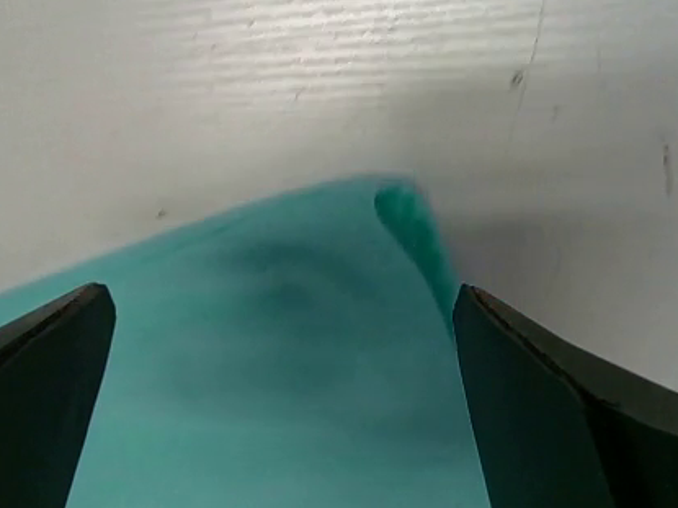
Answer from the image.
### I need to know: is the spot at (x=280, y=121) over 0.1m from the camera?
Yes.

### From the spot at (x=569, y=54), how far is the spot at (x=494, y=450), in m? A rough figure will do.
0.12m.

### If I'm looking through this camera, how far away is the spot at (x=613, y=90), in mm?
188mm.

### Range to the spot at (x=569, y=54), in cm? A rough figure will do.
19cm.

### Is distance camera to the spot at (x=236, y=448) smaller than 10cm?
No.

